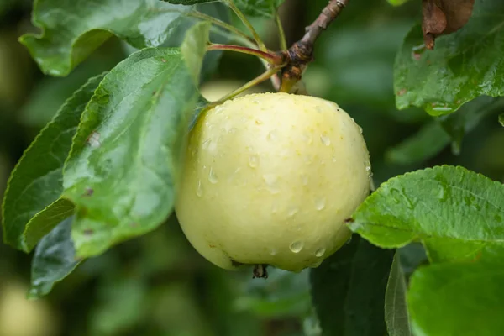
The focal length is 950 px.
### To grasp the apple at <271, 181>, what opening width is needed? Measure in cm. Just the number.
7.4

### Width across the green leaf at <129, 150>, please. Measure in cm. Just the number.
3.7

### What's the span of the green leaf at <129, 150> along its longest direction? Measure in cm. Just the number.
7.4

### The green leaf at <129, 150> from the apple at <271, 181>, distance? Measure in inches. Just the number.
2.1

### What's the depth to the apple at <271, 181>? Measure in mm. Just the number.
342

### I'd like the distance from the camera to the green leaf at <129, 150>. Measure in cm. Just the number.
32.3

